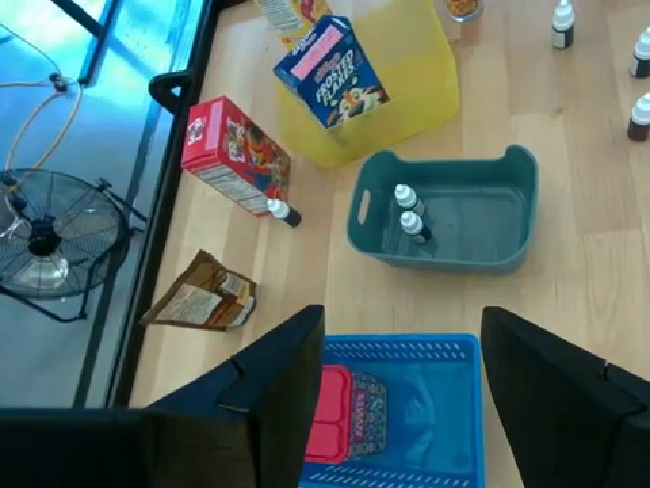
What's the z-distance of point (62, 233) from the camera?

That's 168.7 cm.

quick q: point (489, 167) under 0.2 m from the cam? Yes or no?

No

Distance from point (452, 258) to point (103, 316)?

It's about 184.9 cm.

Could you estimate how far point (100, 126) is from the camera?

It's 248.2 cm away.

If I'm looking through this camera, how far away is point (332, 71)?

Roughly 40.1 cm from the viewpoint.

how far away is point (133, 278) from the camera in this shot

It's roughly 56.0 cm from the lens.

